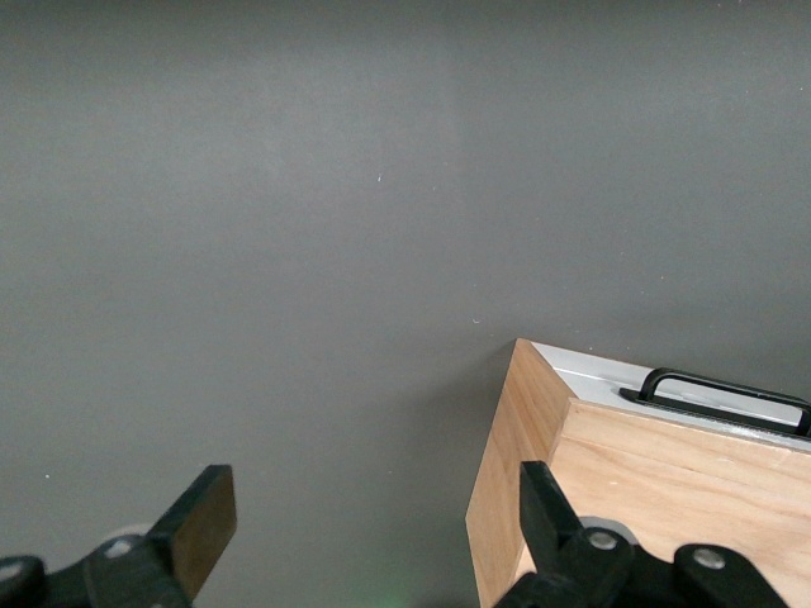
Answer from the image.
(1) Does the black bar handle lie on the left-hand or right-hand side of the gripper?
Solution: Right
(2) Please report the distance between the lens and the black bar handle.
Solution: 44.4 cm
